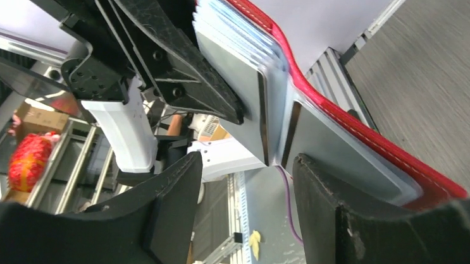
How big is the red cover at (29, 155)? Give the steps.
Physical size ≈ 68.1 cm
Opposite edges: (15, 189), (39, 135)
Size in the image = √((39 − 15)² + (189 − 135)²) = 59 px
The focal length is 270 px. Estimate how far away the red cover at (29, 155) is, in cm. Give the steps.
Depth = focal length × physical size / size in the image = 270 × 68.1 / 59 = 311.6 cm
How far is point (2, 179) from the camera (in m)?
3.326
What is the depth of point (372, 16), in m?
0.637
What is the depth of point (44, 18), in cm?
56.8
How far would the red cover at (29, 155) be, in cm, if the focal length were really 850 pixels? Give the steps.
Depth = focal length × physical size / size in the image = 850 × 68.1 / 59 = 981.1 cm
